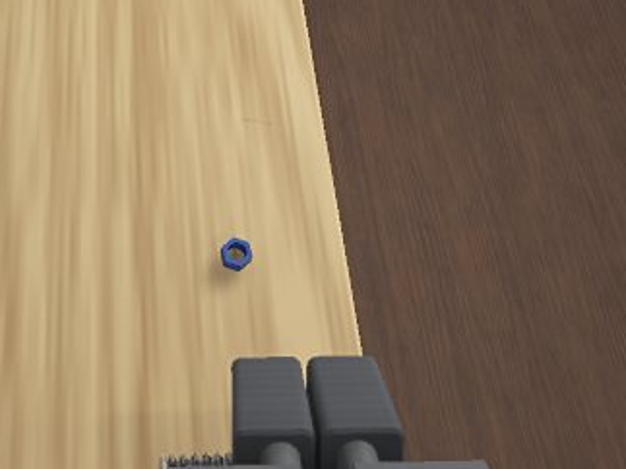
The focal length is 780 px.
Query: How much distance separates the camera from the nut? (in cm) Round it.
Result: Approximately 27 centimeters.
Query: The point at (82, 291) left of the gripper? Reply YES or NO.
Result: YES.
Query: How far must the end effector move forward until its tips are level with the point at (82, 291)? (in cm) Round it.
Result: Approximately 13 centimeters.
